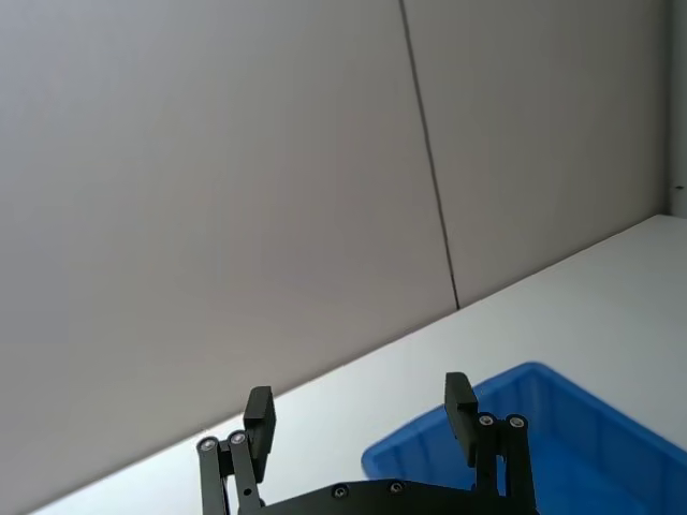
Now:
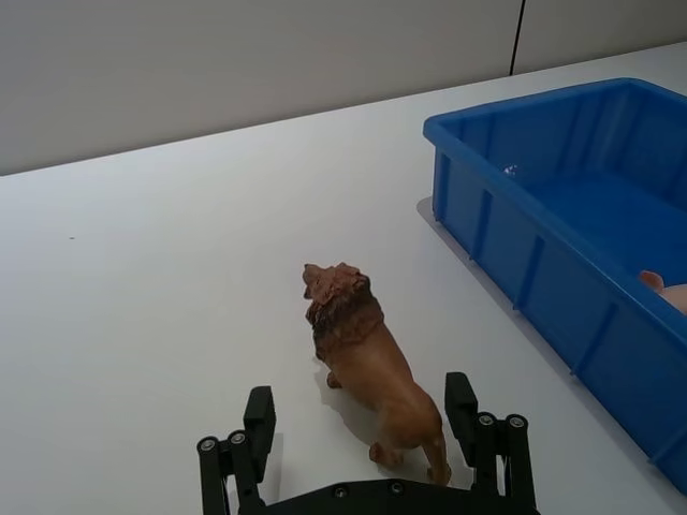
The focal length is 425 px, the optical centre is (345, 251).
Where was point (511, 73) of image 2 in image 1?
[458, 307]
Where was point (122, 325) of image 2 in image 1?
out of view
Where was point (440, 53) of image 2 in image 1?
[390, 311]
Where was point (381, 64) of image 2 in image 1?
[341, 335]
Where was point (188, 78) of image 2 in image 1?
[176, 394]
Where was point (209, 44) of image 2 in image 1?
[191, 364]
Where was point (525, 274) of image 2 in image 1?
out of view
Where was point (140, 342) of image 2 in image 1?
out of view
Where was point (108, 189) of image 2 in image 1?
out of view
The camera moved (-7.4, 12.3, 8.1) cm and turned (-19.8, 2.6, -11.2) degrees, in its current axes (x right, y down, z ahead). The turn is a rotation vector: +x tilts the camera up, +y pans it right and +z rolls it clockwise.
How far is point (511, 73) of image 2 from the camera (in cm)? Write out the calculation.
Match in image 1: (458, 307)
Lens distortion: small
Corrected for the turn = (458, 307) rotated by (19.8, -2.6, 11.2) degrees = (440, 179)
Shift in y = 179 − 73 = 106 px
Pixels from centre = 179 − 251 = -72 px
Depth = (focal length × move down − pixels from centre × move ahead) / shift = (425 × 12.3 − (-72) × 8.1) / 106 = (5227.5 − (-583.2)) / 106 = 5810.7 / 106 = 54.8 cm
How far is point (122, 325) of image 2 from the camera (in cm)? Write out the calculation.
Match in image 1: out of view, so can't triangulate
Depth by eye ≈ 25.0 cm
